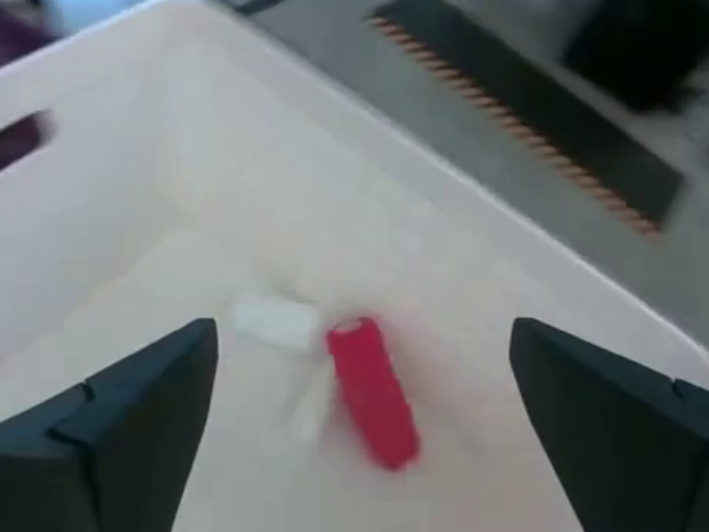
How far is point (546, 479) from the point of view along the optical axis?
14.68 inches

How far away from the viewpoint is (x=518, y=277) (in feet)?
0.966

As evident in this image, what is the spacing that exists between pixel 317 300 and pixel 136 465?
35.9cm

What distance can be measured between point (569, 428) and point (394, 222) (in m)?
0.243

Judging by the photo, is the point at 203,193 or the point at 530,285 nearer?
the point at 530,285

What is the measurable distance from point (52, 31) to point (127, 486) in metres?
0.479

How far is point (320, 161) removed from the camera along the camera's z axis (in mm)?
324

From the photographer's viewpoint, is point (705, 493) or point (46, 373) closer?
point (705, 493)

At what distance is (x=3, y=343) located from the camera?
0.326 meters

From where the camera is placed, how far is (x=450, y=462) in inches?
16.11

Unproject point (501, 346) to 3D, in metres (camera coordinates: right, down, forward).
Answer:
(0.098, 0.054, 0.338)

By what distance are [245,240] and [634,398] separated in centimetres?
38.0

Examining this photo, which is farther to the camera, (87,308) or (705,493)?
(87,308)

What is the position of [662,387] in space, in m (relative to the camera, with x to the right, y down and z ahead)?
(0.045, 0.018, 0.075)

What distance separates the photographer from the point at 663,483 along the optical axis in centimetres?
6.8

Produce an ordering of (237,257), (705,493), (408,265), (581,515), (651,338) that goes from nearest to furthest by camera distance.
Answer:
(705,493)
(581,515)
(651,338)
(408,265)
(237,257)

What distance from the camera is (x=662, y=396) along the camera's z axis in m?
0.072

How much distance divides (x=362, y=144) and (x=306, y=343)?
0.194 meters

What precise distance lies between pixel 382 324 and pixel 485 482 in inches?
6.04

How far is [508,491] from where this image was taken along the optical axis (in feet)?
1.306

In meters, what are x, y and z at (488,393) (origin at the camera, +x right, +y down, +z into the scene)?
(0.099, 0.095, 0.374)

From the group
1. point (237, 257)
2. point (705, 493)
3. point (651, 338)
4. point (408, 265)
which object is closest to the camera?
point (705, 493)

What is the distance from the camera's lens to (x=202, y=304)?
0.417 metres
